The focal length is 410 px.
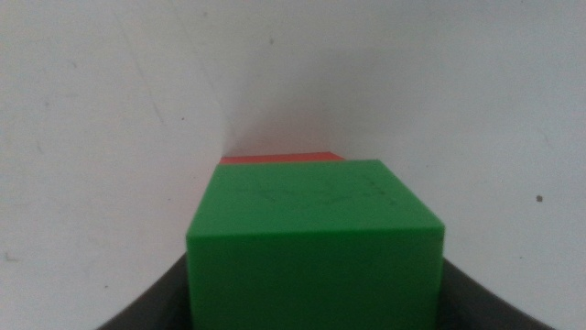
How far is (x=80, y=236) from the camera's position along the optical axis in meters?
0.177

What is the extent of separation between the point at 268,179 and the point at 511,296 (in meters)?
0.148

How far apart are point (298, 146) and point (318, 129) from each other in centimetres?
1.1

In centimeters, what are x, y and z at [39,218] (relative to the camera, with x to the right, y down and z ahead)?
(-10.5, 2.2, 17.4)

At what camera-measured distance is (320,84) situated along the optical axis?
0.609ft

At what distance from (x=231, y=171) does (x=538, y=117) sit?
148mm

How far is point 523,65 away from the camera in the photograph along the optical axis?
0.629 ft

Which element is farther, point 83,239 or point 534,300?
point 534,300

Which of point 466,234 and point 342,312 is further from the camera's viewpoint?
point 466,234

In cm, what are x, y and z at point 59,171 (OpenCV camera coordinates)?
(-9.6, 0.3, 17.2)

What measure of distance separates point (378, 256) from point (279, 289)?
2.3 centimetres

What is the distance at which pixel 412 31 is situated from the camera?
18.6cm

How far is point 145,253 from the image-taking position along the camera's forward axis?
182 mm

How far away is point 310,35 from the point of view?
18.3 cm

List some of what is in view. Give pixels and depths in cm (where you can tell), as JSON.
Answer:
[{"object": "red cube", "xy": [278, 158]}, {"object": "green cube", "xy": [315, 243], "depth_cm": 9.2}]

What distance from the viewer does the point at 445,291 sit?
0.088m

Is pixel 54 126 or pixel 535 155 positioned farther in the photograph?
pixel 535 155

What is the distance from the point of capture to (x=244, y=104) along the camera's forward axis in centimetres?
18.0
